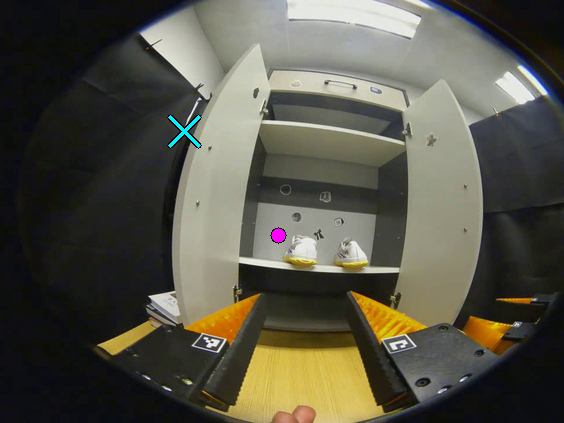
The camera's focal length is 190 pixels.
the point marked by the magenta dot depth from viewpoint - 28.7 inches
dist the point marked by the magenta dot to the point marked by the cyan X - 34.7 inches
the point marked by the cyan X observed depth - 35.9 inches
